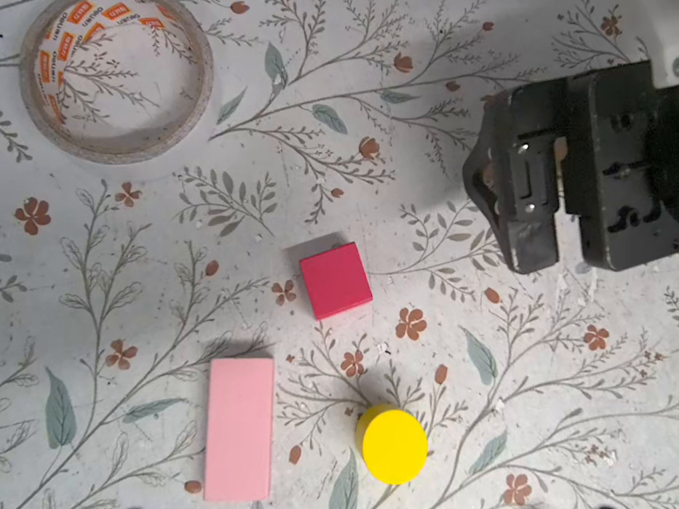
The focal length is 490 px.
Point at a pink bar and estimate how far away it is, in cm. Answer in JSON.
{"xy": [243, 377], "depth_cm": 23.2}
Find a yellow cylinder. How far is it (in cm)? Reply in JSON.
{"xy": [393, 443], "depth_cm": 22.1}
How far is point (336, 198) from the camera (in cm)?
26.7
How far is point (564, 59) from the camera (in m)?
0.299
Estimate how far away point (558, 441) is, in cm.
26.1
